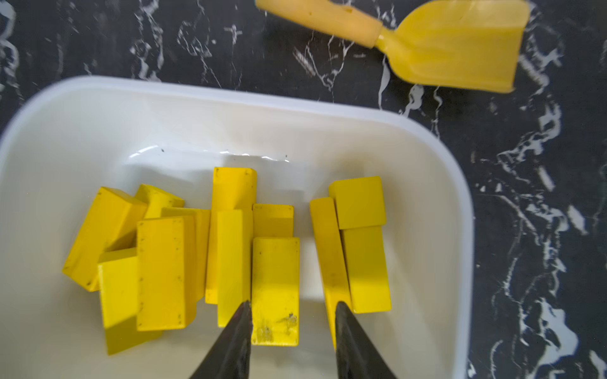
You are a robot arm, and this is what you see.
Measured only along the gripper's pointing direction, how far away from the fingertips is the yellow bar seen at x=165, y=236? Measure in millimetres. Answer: That'd be 36mm.
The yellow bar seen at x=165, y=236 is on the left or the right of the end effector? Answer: Left, I think.
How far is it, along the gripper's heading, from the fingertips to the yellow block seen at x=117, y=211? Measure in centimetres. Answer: 5.8cm.
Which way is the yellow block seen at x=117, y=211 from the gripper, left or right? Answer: The yellow block seen at x=117, y=211? left.
